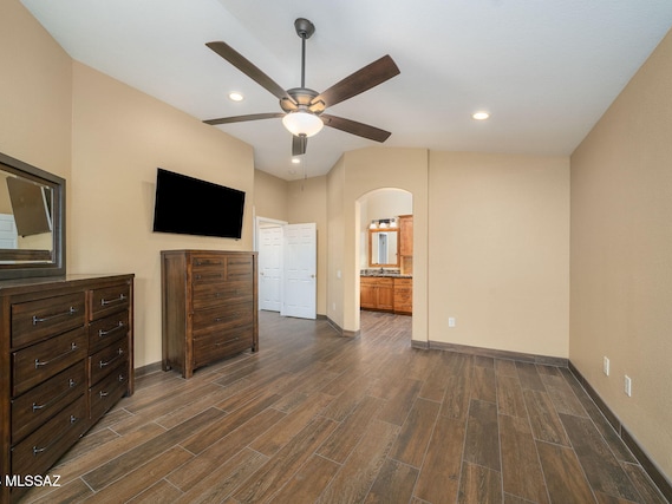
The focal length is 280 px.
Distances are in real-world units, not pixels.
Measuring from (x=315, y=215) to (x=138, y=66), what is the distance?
3.88m

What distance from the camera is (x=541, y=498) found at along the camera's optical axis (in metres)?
1.56

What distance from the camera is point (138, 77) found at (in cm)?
276

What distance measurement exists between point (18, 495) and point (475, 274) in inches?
174

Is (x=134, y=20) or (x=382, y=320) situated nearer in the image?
(x=134, y=20)

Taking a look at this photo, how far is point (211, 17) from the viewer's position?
2003 mm

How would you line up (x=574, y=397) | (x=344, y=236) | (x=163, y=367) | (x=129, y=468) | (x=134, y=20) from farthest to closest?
(x=344, y=236)
(x=163, y=367)
(x=574, y=397)
(x=134, y=20)
(x=129, y=468)

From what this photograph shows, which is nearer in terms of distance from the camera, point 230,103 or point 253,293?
point 230,103

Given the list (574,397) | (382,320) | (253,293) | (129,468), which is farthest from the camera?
(382,320)

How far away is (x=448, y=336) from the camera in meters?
4.01

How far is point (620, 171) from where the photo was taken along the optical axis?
2205 millimetres

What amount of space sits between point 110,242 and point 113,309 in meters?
0.87

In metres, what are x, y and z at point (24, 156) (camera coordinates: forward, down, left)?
(2.06, -0.70, 2.30)

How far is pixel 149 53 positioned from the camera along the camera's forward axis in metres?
2.42

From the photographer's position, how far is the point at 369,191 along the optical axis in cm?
445

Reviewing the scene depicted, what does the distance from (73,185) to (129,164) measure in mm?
543

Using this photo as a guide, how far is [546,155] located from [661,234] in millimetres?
2253

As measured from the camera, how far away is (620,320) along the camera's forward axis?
2.17 metres

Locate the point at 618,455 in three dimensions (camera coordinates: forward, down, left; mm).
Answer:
(1904, 1379, -1915)

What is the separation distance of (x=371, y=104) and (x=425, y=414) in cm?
294

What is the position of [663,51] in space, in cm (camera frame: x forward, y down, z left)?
(166, -118, -193)

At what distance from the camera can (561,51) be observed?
182 centimetres

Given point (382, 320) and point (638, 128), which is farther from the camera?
point (382, 320)
